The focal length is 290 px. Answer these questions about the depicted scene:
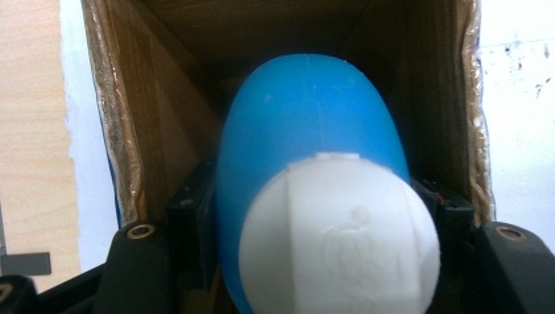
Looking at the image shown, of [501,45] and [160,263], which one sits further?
[501,45]

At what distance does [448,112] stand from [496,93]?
0.204 meters

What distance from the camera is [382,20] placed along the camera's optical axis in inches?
4.31

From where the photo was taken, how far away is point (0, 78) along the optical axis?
0.844 feet

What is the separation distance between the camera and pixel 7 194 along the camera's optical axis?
261 millimetres

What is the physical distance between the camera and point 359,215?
0.178ft

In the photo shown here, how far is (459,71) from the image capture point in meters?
0.076

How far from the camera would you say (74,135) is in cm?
25.2

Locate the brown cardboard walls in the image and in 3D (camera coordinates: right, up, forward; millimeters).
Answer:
(129, 118), at (-41, 11, 79)

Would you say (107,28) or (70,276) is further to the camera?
(70,276)

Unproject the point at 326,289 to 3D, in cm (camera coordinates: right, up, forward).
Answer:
(0.9, -2.4, 5.1)

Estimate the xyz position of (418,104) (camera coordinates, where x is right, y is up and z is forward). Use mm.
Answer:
(42, 15, 84)

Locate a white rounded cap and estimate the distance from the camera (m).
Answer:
[321, 197], 0.057 m

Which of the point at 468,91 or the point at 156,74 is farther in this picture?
the point at 156,74

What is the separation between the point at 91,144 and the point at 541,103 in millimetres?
384

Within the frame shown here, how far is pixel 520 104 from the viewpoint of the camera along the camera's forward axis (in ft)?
0.772

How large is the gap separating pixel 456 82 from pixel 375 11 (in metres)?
0.044

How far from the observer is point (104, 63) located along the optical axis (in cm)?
7.4
